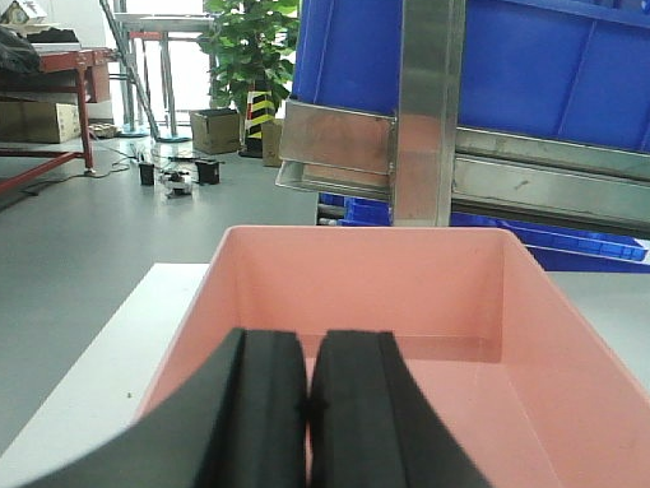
Could you check if the pink bin seen at (505, 433) is closer to the camera than 900 millimeters? Yes or no?
Yes
Is the spot at (281, 278) nearer to the camera than the spot at (5, 458), or the other way round?
The spot at (5, 458)
Report the depth value at the spot at (36, 487). No need to be exact.
Roughly 65 millimeters
Which object lies further away from the lens, the spot at (445, 343) or the spot at (422, 114)?
The spot at (422, 114)
Assess if the spot at (502, 333) is at a larger distance from the camera than the spot at (399, 92). Yes or no?
No
